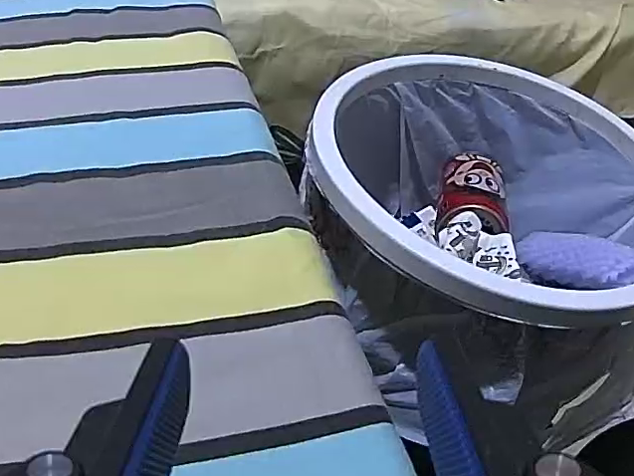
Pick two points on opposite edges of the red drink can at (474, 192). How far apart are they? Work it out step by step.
Physical size ≈ 4.4 cm
Opposite edges: (438, 192), (503, 193)
Size in the image = √((503 - 438)² + (193 - 192)²) = 65 px
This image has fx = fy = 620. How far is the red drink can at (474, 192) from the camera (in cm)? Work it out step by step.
Distance = focal length · physical size / size in the image = 620 · 4.4 / 65 = 42.0 cm
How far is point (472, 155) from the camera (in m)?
0.441
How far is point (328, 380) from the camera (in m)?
0.217
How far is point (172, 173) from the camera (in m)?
0.298
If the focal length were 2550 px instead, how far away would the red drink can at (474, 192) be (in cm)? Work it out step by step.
Distance = focal length · physical size / size in the image = 2550 · 4.4 / 65 = 172.6 cm
